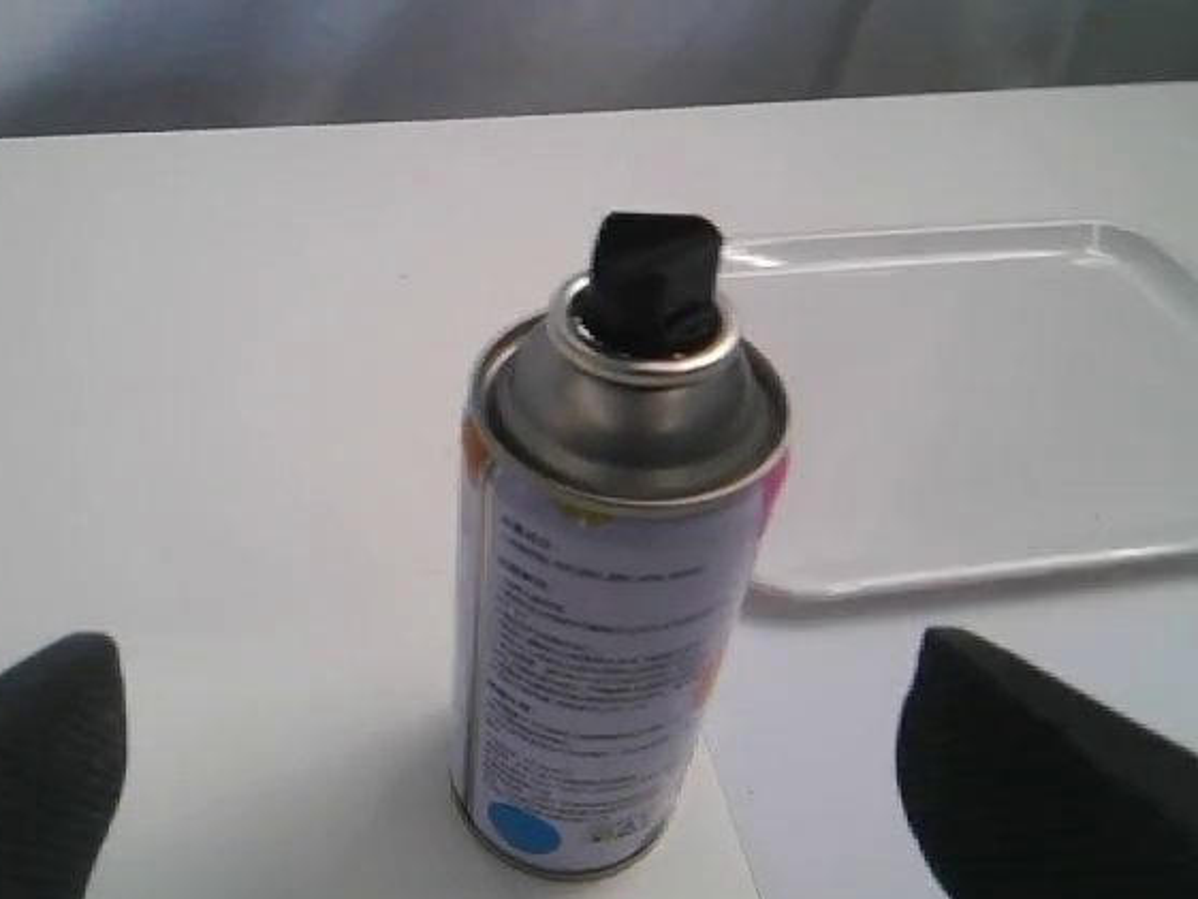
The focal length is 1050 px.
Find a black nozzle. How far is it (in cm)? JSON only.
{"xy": [650, 308], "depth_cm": 16.8}
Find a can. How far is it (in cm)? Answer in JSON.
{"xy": [626, 426], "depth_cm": 17.4}
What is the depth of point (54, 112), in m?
0.63
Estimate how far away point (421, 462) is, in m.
0.36
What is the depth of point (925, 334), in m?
0.43
